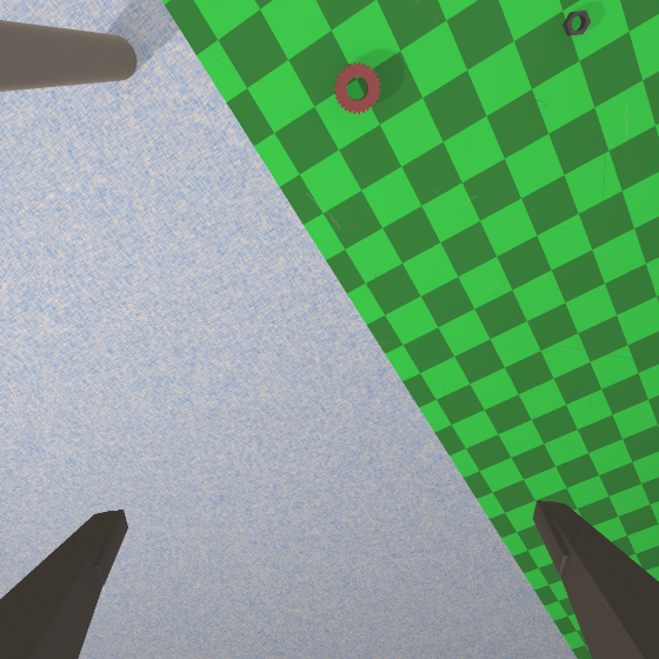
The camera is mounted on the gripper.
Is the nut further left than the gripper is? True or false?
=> false
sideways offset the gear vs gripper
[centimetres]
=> 2.7 cm to the right
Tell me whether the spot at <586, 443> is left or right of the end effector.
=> right
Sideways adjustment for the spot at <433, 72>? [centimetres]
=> 7.2 cm to the right
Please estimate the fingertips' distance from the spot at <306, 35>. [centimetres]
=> 31.3 cm
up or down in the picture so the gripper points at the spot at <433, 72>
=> up
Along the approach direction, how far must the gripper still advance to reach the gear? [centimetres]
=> 28.5 cm
